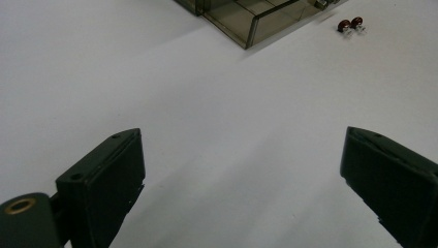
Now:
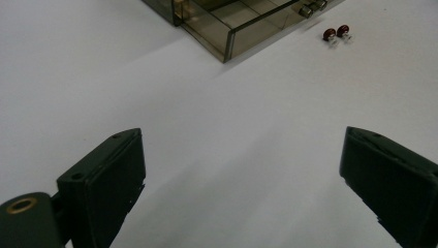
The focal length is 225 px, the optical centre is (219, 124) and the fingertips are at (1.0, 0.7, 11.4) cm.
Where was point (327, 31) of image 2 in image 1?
[342, 22]
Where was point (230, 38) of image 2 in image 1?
[254, 24]
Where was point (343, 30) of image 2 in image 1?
[357, 22]
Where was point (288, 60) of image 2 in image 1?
[306, 48]
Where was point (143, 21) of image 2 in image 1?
[165, 11]
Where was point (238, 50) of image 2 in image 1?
[259, 37]
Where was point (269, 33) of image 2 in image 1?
[286, 24]
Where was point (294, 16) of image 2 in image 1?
[310, 8]
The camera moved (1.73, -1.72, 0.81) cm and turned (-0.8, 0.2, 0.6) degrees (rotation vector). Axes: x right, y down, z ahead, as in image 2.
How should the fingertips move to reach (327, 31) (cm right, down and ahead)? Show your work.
In image 1: (342, 22)
Lens distortion: small
With the camera's turn undone = (342, 22) rotated by (0.8, -0.2, -0.6) degrees = (341, 17)
Disparity in x = 341 − 327 = 14 px
Pixels from centre = 341 − 219 = 122 px
Depth = (focal length × move right − pixels from centre × move ahead) / disparity = (225 × 1.73 − 122 × 0.81) / 14 = (389.25 − 98.82) / 14 = 290.43 / 14 = 20.7 cm
Right of the camera ≈ 10.1 cm
Down from the camera ≈ -8.6 cm
From the fingertips = (right, down, depth) − fingertips = (10.1, -8.6, 20.7) − (1.0, 0.7, 11.4) = (9.1, -9.3, 9.3) cm
Is that point where the fingertips would close? no
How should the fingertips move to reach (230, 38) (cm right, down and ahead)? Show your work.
In image 1: (254, 24)
Lens distortion: small
With the camera's turn undone = (254, 24) rotated by (0.8, -0.2, -0.6) degrees = (252, 20)
Disparity in x = 252 − 230 = 22 px
Pixels from centre = 252 − 219 = 33 px
Depth = (focal length × move right − pixels from centre × move ahead) / disparity = (225 × 1.73 − 33 × 0.81) / 22 = (389.25 − 26.73) / 22 = 362.52 / 22 = 16.5 cm
Right of the camera = (x − centre x) × depth / focal length = (230 − 219) × 16.5 / 225 = 0.8 cm
Down from the camera = (y − centre y) × depth / focal length = (38 − 124) × 16.5 / 225 = -6.3 cm
From the fingertips = (right, down, depth) − fingertips = (0.8, -6.3, 16.5) − (1.0, 0.7, 11.4) = (-0.2, -7.0, 5.1) cm
Is that point where the fingertips would close? no
